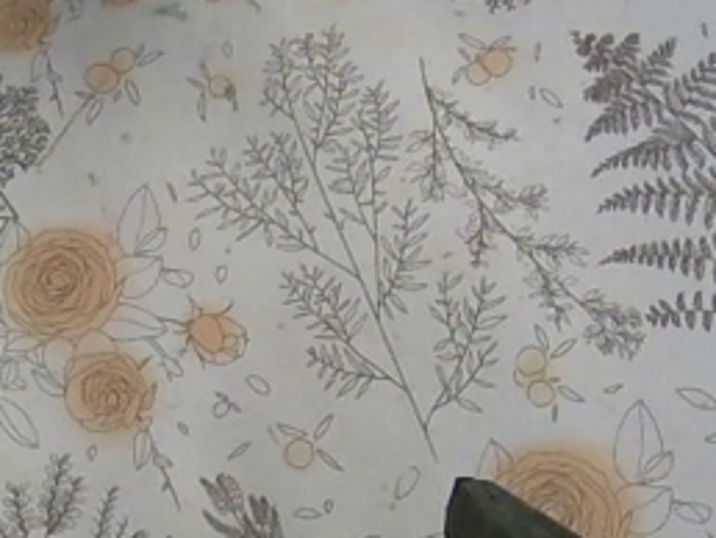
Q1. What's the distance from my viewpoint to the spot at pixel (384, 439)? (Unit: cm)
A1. Approximately 33.7 cm.

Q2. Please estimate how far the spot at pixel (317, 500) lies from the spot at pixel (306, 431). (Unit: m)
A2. The distance is about 0.022 m.

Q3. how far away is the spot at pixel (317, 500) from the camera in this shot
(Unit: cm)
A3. 33.0 cm, roughly.

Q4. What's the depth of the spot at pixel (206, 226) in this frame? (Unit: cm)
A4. Its depth is about 36.2 cm.

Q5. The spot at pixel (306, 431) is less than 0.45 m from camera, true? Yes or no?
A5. Yes.

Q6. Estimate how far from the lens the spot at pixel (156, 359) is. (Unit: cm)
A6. Estimated at 34.5 cm.

